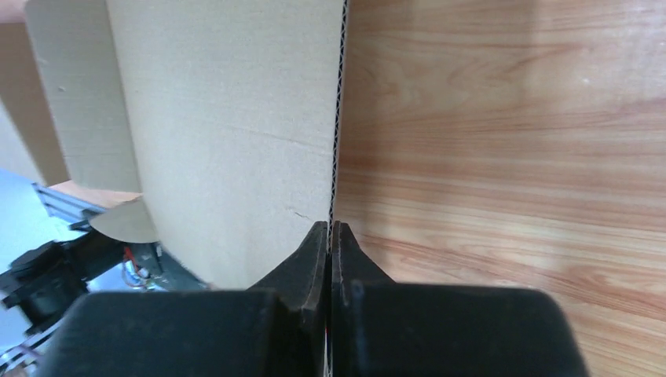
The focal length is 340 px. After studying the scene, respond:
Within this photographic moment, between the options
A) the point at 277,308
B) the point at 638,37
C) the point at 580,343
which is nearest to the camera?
the point at 277,308

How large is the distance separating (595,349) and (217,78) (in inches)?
11.26

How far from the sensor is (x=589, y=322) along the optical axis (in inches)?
7.20

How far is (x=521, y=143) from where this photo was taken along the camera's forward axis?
0.162 m

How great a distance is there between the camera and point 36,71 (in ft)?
1.266

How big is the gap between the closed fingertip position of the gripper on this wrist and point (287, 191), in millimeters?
88

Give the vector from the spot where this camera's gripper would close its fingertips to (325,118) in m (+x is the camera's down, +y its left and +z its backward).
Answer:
(-0.057, -0.004, -0.044)

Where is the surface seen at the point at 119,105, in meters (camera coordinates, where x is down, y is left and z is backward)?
(-0.076, 0.196, -0.313)

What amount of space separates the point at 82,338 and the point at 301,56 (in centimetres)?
17.9

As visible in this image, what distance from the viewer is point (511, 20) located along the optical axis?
0.467 feet

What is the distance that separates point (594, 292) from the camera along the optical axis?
17.4 centimetres

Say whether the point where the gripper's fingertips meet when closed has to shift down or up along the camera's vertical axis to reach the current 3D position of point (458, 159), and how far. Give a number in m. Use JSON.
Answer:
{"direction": "up", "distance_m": 0.032}

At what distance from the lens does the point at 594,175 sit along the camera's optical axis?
15.1 cm

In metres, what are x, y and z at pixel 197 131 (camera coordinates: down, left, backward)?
(-0.044, 0.106, -0.269)

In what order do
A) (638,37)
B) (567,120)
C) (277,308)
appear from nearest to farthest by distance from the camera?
(277,308), (638,37), (567,120)

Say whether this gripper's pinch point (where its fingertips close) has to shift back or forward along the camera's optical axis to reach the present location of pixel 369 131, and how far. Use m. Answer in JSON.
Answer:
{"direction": "forward", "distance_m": 0.055}

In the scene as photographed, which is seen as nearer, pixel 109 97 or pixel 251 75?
pixel 251 75

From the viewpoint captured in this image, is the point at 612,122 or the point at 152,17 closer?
the point at 612,122

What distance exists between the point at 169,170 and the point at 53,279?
0.248 metres

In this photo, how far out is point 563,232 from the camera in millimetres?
169

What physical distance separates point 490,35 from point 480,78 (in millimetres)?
19

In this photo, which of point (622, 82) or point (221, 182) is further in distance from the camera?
point (221, 182)

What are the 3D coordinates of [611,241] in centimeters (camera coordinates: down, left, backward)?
(2.6, -13.5, -15.9)

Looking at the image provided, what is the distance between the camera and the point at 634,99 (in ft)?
0.434

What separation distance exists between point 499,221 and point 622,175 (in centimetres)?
5.8

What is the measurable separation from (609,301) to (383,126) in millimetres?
149

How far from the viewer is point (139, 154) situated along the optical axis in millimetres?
341
